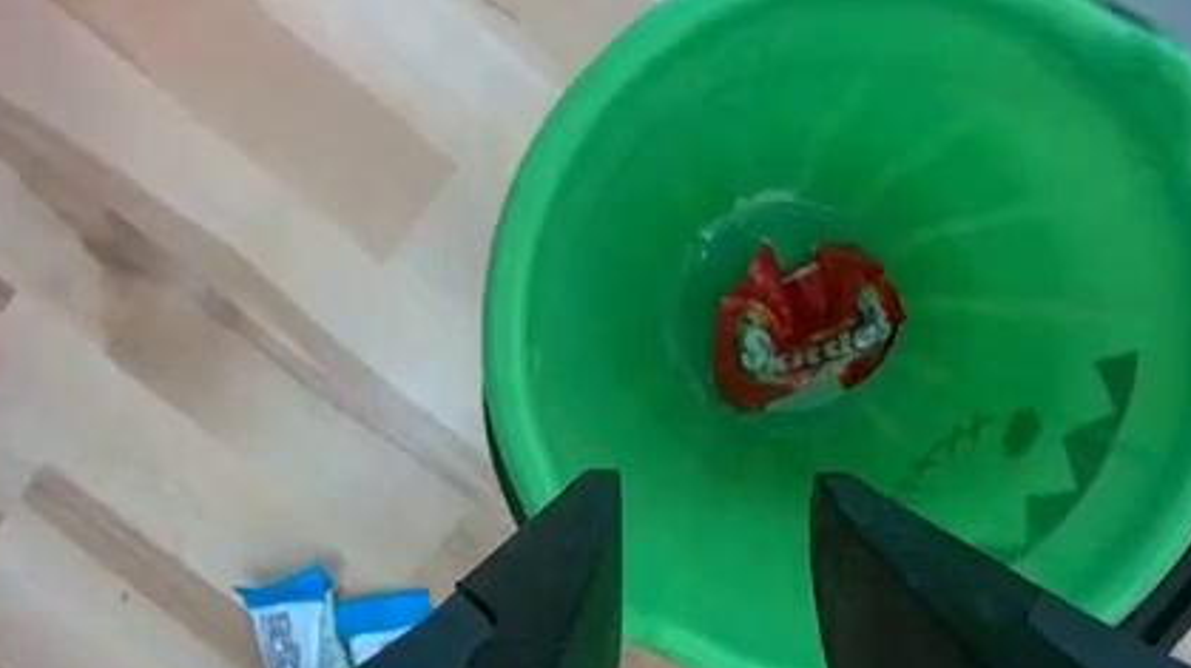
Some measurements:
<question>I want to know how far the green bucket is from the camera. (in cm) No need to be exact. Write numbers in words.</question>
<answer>Twenty-five centimetres</answer>
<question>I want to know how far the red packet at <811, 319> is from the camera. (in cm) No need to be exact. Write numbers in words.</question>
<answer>Thirty-one centimetres</answer>
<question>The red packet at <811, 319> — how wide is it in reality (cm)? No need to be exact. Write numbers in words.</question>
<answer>Six centimetres</answer>
